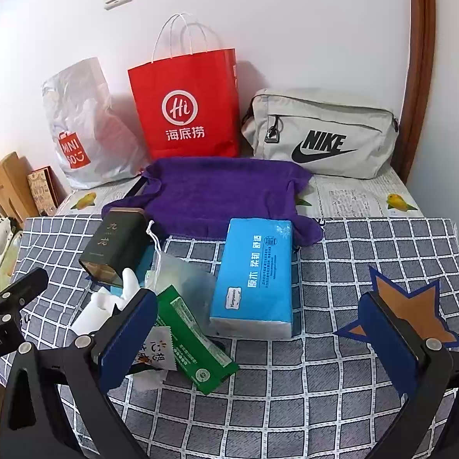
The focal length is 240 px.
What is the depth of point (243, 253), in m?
0.295
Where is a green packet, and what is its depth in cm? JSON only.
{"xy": [206, 364], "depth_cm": 23.2}
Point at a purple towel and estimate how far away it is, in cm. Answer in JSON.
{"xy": [193, 196], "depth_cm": 47.4}
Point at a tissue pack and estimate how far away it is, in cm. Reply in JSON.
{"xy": [251, 302], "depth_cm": 24.5}
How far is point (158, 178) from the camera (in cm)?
52.0
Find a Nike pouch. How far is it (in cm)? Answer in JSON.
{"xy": [328, 131], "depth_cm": 46.9}
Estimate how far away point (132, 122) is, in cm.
59.1
